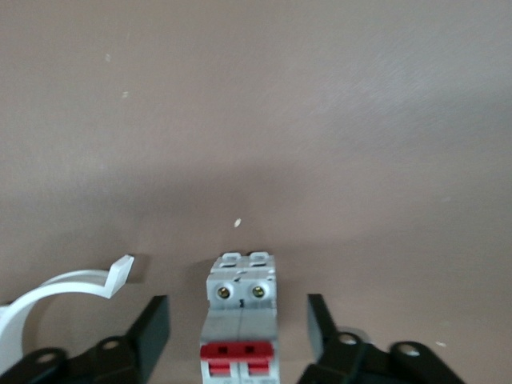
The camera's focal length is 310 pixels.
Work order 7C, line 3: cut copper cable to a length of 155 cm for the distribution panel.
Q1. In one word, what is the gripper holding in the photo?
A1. Nothing

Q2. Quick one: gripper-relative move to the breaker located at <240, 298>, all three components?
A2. 0.2 cm to the right / 0.6 cm up / 0.3 cm back

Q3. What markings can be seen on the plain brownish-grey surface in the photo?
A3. A few small, pale specks are scattered across the surface.

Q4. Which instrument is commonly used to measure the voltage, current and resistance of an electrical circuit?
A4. A multimeter

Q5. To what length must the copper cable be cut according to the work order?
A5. The copper cable must be cut to a length of 155 cm.

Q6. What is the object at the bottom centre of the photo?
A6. A circuit breaker

